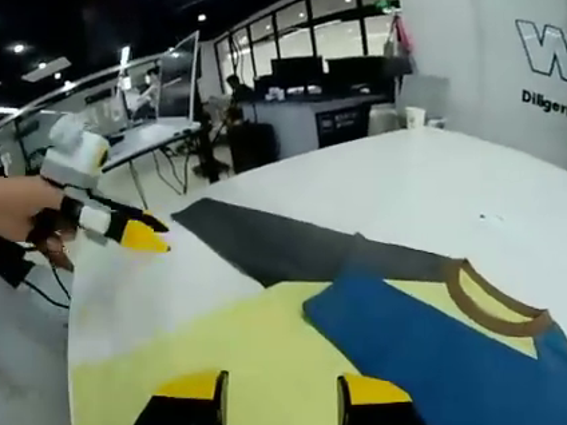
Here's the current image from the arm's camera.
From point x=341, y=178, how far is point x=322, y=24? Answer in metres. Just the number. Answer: 4.298
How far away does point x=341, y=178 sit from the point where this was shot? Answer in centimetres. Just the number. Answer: 55.8
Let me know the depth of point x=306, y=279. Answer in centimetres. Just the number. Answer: 30.2
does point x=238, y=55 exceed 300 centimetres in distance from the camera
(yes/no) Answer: yes
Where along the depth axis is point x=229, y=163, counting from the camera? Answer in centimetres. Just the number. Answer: 349.7
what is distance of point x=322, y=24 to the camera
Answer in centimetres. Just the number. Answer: 369.7
